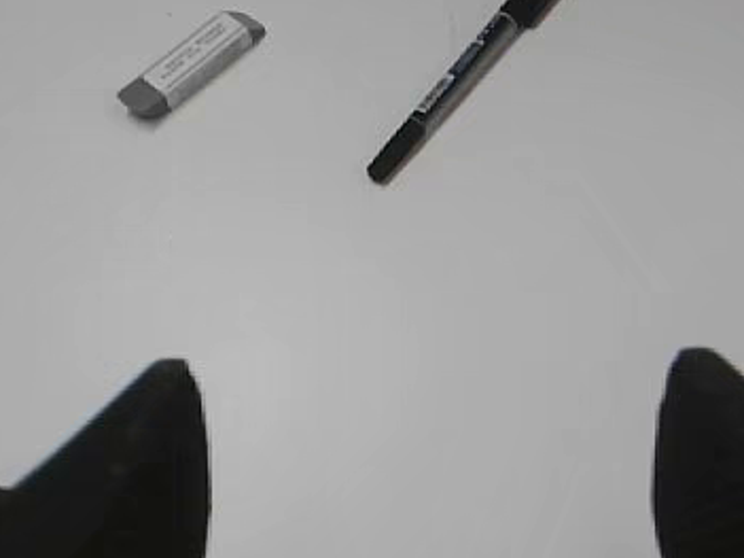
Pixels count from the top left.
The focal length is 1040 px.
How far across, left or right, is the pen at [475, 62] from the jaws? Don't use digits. right by two centimetres
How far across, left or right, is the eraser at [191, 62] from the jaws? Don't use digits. left by nine centimetres
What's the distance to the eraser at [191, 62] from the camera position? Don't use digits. forty-one centimetres
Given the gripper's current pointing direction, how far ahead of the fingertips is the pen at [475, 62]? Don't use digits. thirty centimetres
